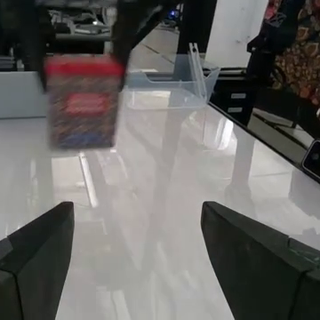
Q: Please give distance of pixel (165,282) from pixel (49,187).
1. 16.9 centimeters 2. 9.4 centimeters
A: 1
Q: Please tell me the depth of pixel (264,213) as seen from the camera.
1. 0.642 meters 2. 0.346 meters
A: 2
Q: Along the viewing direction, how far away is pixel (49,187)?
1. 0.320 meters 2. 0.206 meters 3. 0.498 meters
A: 1
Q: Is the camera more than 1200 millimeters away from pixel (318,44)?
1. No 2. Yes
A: 2
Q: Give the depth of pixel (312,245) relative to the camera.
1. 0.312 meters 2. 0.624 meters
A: 1
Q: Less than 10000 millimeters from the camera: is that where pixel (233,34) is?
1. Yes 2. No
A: 1
